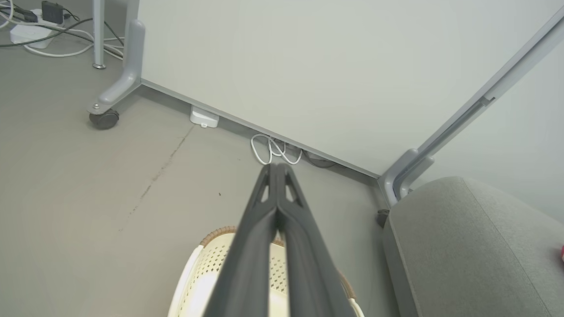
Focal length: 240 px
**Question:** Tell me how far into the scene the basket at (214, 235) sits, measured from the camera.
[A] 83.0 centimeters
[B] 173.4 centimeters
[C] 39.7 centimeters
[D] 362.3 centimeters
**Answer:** [C]

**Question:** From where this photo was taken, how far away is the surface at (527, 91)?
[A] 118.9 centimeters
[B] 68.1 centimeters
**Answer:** [B]

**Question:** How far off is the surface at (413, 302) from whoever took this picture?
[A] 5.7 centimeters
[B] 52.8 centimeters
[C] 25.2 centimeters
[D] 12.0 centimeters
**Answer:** [B]

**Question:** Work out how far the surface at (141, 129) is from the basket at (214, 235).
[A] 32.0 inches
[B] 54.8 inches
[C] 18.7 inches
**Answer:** [C]

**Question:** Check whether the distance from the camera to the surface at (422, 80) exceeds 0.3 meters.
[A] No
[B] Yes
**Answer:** [B]

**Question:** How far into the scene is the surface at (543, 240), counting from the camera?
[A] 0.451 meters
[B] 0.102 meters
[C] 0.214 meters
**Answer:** [A]

